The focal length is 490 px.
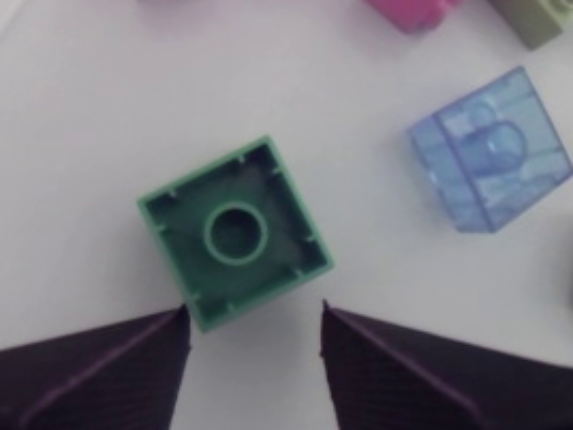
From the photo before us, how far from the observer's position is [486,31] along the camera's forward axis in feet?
0.437

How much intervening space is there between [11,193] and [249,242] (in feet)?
0.219

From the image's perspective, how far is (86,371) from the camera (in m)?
0.055

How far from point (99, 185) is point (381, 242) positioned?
75 millimetres

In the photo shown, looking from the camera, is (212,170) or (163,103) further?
(163,103)

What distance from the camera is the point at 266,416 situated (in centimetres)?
12.1

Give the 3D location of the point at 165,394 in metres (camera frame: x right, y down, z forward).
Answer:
(-0.024, 0.036, 0.090)

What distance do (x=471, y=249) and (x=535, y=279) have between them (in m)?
0.025

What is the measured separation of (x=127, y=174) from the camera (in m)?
0.119

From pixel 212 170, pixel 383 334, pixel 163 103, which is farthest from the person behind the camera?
pixel 163 103

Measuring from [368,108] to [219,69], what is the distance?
41 mm

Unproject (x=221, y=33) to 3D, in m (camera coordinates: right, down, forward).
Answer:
(-0.017, -0.049, 0.123)

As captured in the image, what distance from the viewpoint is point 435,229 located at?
12.8 centimetres

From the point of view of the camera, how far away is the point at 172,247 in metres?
0.103

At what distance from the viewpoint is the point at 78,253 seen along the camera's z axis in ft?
0.383

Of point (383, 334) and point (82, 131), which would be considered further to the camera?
point (82, 131)

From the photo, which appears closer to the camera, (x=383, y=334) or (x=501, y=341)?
(x=383, y=334)

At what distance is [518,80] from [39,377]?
11.9cm

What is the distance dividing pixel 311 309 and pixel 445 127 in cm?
5.6

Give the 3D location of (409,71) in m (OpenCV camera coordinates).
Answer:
(0.035, -0.040, 0.129)

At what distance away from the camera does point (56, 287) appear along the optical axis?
0.116 metres

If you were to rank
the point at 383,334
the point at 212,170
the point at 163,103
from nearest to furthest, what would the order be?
the point at 383,334 < the point at 212,170 < the point at 163,103

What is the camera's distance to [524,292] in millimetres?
131
